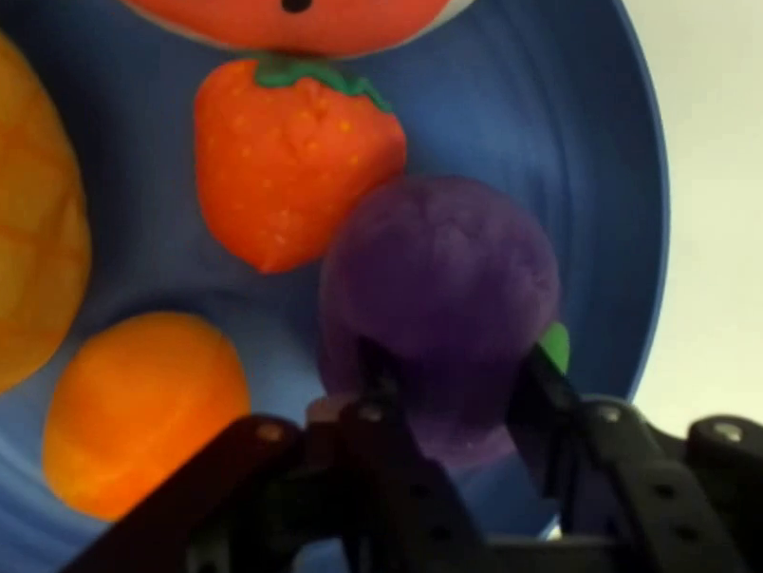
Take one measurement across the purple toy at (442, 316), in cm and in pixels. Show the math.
Actual span ≈ 4.9 cm
Opposite edges: (322, 277), (531, 346)
Apparent span = √((531 − 322)² + (346 − 277)²) = 220 px
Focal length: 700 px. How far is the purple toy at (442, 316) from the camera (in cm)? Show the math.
Depth = focal length × actual span ÷ apparent span = 700 × 4.9 ÷ 220 = 15.6 cm
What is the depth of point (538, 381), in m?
0.145
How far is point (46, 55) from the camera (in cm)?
19.5
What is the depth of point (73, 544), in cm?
21.6
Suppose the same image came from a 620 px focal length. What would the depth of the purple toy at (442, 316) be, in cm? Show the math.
Depth = focal length × actual span ÷ apparent span = 620 × 4.9 ÷ 220 = 13.8 cm
